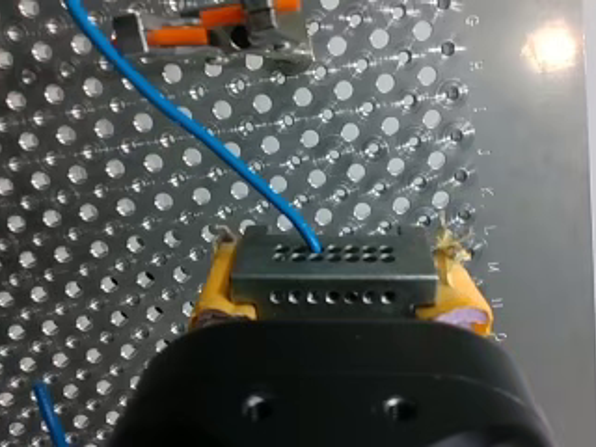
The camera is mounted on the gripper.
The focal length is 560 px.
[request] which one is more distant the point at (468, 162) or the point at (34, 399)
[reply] point at (34, 399)
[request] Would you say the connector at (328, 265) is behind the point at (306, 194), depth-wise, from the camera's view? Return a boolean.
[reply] false
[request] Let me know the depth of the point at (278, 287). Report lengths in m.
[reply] 0.123
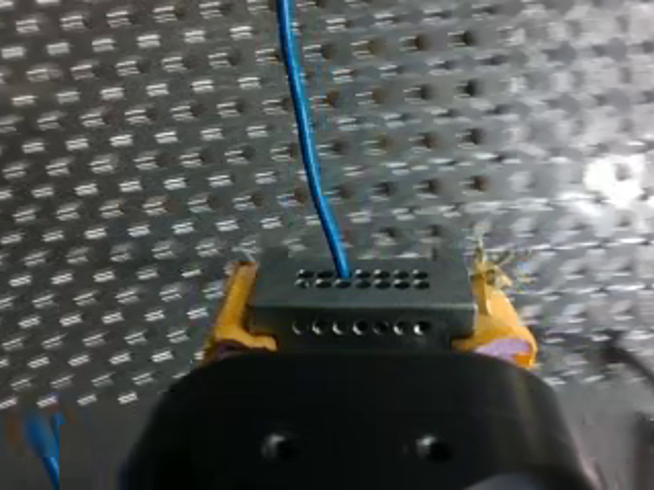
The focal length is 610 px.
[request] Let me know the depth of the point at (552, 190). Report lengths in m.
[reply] 0.260
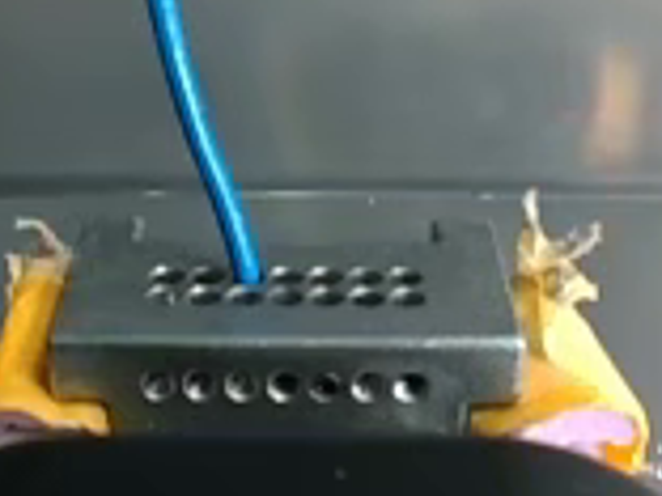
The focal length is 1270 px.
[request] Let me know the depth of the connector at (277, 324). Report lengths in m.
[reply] 0.120
